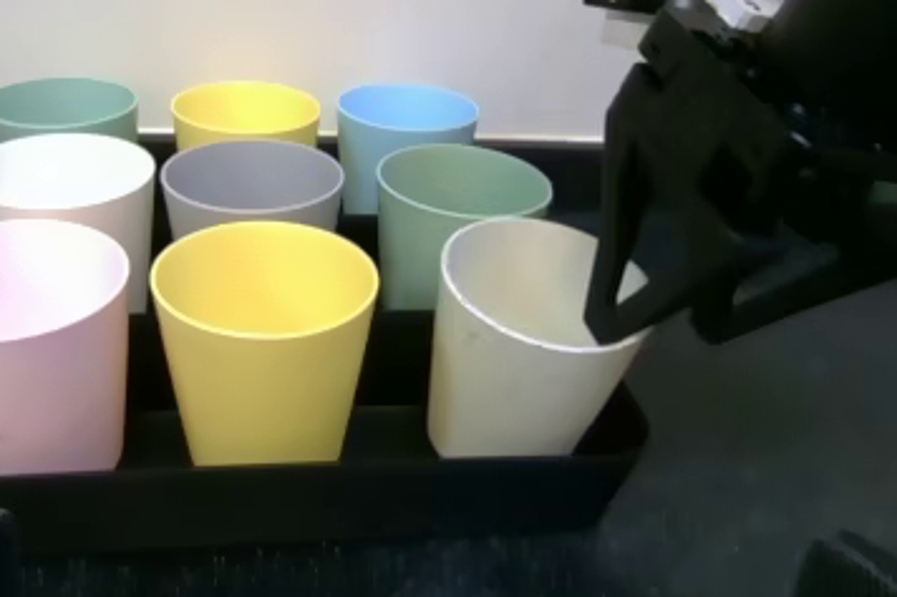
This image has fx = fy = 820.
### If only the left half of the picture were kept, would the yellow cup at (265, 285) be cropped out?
no

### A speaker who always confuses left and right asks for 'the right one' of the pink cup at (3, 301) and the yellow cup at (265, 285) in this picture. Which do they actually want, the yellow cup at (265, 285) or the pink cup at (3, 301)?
the pink cup

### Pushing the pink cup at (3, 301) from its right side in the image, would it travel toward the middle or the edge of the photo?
the edge

